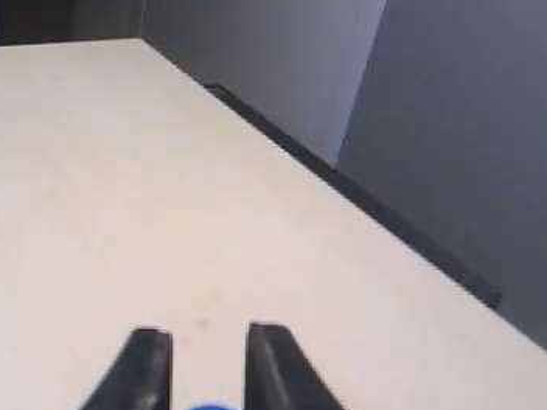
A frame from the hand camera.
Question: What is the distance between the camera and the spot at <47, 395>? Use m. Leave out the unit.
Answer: 0.387

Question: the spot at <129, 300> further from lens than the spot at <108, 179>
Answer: no

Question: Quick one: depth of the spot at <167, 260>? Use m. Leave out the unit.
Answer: 0.505

